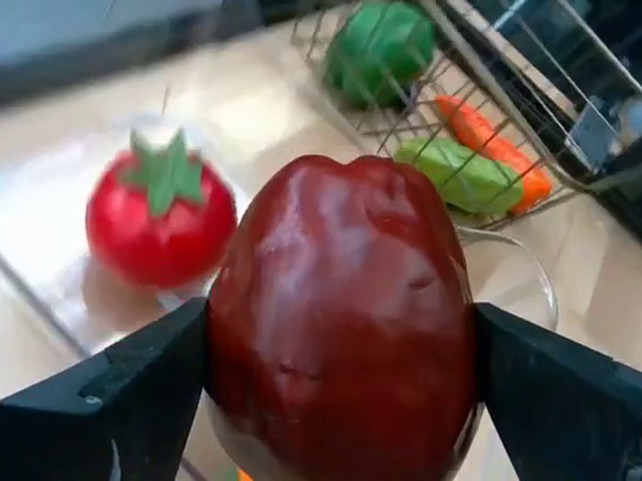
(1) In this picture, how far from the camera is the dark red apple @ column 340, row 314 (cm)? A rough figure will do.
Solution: 8 centimetres.
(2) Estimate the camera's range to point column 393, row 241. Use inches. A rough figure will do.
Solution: Estimated at 3 inches.
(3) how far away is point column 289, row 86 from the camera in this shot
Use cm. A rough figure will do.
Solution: I'd estimate 36 centimetres.
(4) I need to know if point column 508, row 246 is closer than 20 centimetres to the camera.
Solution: no
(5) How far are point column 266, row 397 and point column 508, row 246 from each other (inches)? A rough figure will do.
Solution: Estimated: 14 inches.
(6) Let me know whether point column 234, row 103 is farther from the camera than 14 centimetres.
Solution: yes
